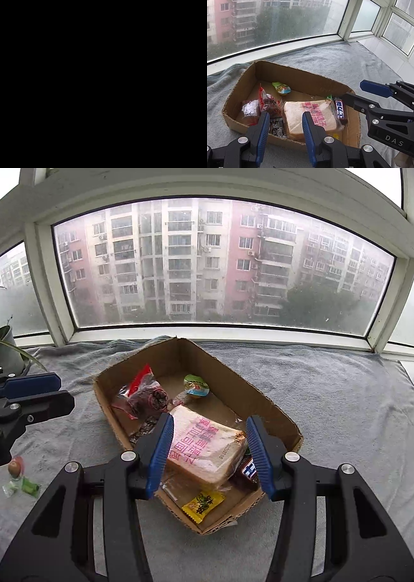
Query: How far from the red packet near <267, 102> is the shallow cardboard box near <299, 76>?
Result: 117 mm
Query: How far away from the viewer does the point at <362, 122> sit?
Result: 331 mm
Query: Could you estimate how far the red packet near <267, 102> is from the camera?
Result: 225 mm
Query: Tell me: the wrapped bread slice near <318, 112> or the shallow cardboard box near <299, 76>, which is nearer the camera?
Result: the wrapped bread slice
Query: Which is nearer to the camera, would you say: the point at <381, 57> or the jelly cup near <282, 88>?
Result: the jelly cup near <282, 88>
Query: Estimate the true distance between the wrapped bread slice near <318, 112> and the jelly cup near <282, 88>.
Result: 102 mm
